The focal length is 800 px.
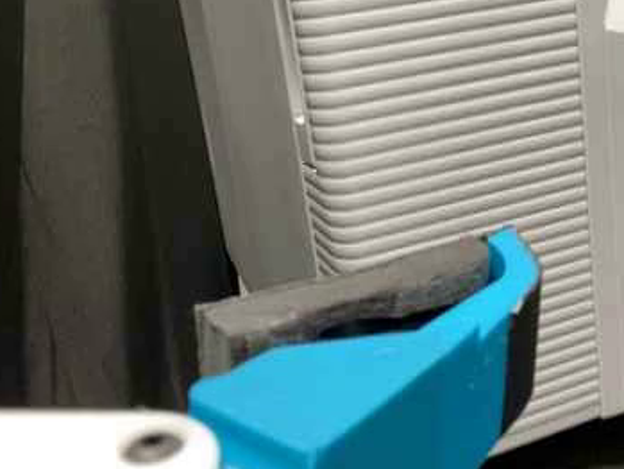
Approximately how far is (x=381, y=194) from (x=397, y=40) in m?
0.062

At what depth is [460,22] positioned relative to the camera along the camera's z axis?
30.9 cm

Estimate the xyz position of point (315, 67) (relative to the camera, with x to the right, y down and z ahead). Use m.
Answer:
(0.001, -0.063, 0.301)

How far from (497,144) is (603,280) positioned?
3.49 inches

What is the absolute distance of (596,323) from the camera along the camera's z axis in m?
0.370

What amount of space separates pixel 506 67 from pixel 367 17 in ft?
0.211

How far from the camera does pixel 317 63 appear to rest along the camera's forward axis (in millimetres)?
301

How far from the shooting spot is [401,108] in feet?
1.028

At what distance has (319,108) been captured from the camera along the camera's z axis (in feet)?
1.011

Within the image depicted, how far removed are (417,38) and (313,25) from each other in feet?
0.138

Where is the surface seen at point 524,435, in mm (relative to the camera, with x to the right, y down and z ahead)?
(99, 93, 377)

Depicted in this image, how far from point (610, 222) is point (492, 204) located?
0.062 meters

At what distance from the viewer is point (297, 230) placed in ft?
1.163

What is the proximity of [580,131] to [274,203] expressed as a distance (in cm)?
14.5

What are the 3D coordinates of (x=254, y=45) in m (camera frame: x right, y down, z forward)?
(-0.025, -0.082, 0.347)

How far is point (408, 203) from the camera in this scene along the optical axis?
326 millimetres

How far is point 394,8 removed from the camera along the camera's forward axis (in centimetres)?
30.1

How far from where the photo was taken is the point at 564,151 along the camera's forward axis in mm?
338
